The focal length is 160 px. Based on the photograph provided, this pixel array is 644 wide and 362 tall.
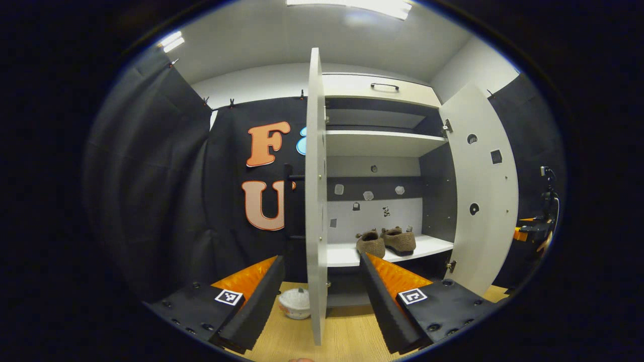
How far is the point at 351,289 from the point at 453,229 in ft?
1.646

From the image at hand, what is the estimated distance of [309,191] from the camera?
199 mm

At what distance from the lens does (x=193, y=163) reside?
0.700m

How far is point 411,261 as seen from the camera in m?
0.635

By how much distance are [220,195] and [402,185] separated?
98.6cm

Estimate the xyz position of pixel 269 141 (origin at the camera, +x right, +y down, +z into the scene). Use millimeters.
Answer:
(-306, -271, 878)

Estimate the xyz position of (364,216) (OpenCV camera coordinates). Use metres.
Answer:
(0.198, 0.179, 0.712)

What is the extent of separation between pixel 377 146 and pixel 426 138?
0.200m

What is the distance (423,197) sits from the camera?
69.6 cm

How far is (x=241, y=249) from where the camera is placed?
0.811m

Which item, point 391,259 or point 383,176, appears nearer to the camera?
point 391,259

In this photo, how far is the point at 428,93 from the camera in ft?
1.522

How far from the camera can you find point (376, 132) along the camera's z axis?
0.476 meters

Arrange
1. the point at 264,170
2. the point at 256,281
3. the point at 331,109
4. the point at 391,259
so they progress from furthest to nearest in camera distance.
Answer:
1. the point at 264,170
2. the point at 331,109
3. the point at 391,259
4. the point at 256,281

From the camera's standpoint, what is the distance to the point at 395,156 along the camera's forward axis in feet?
2.406

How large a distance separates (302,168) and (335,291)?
702 millimetres

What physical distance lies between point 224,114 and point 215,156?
364 mm

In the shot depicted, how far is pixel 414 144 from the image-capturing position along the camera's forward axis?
20.78 inches

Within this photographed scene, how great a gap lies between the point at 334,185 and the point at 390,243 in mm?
381

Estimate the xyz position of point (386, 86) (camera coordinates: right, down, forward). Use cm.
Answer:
(24.9, -42.1, 48.2)

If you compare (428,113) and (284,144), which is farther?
(284,144)

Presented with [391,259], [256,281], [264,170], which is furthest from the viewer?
[264,170]

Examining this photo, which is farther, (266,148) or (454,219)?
(266,148)
